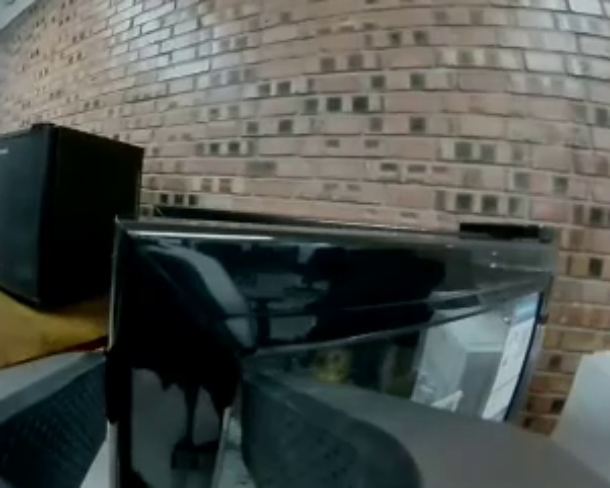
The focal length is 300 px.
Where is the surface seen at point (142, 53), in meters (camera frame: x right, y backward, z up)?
(-0.608, -0.984, 0.794)

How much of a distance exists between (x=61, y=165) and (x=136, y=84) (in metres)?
0.65

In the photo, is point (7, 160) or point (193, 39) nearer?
point (7, 160)

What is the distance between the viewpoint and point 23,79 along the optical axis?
1.23 m

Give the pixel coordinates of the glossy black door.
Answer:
(349,294)

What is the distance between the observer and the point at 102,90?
1.05 meters

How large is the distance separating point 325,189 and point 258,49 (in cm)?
50.1

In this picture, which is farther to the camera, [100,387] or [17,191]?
[17,191]

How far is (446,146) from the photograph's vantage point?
0.80m

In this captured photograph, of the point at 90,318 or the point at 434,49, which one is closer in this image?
the point at 90,318

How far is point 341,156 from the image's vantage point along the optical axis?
33.92 inches

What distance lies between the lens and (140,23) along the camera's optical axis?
0.97m

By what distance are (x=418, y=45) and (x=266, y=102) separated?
46.4 centimetres

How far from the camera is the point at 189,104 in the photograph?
956 mm

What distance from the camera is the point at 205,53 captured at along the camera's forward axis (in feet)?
3.02

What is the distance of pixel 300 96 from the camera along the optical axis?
2.844ft

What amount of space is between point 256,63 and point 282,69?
0.10m

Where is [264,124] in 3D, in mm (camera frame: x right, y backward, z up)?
(-108, -902, 365)
